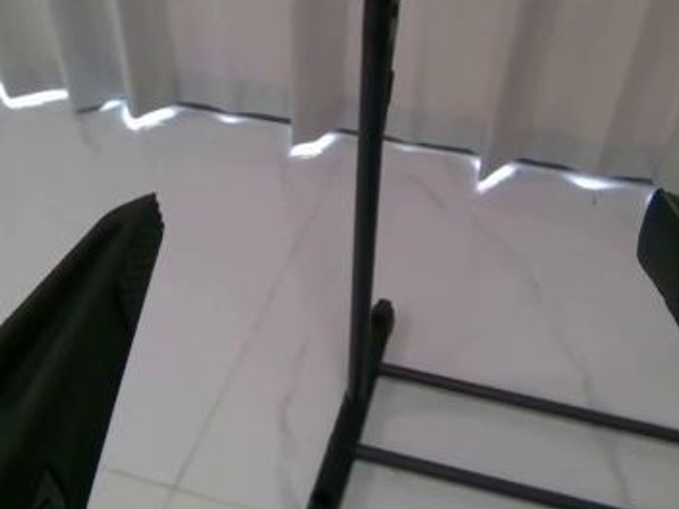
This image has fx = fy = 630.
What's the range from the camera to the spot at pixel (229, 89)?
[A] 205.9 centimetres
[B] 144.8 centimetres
B
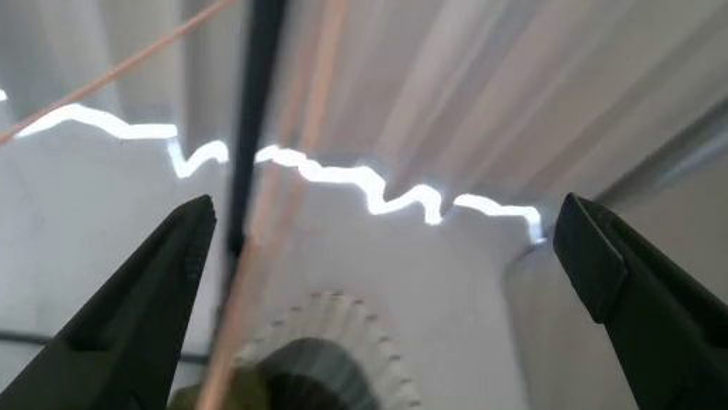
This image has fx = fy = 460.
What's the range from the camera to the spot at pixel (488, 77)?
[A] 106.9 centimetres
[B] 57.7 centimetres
A
